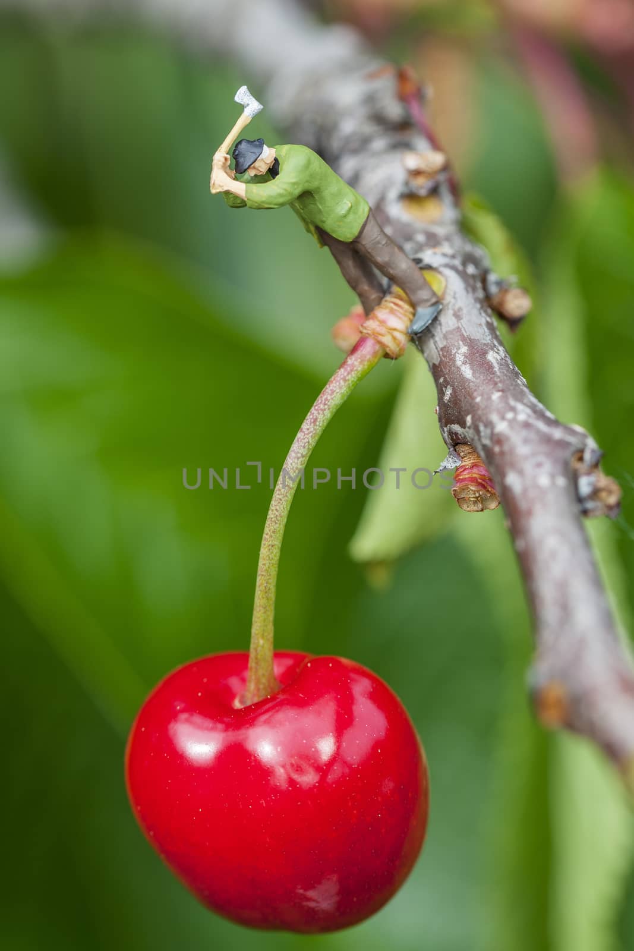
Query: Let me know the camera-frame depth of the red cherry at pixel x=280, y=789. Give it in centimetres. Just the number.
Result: 12.7
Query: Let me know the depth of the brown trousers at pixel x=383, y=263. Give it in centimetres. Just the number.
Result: 11.7
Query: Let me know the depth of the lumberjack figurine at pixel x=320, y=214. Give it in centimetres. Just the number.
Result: 11.4
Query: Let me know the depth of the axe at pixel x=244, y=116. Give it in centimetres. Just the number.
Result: 10.8
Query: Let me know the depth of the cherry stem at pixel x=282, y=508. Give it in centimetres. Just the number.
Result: 12.2
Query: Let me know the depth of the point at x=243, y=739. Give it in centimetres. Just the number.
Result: 12.9
